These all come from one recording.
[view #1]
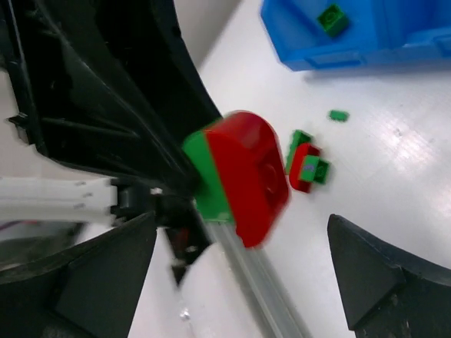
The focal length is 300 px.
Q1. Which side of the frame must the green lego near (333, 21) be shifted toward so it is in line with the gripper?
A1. left

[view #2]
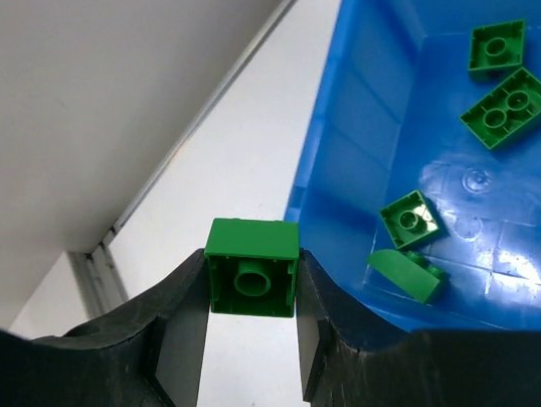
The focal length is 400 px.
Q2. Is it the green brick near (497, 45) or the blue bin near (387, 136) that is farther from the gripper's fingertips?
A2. the green brick

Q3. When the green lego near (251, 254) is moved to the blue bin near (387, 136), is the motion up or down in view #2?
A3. up

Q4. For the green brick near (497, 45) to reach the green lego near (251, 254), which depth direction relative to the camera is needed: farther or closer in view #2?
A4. closer

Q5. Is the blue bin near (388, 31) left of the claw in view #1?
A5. no

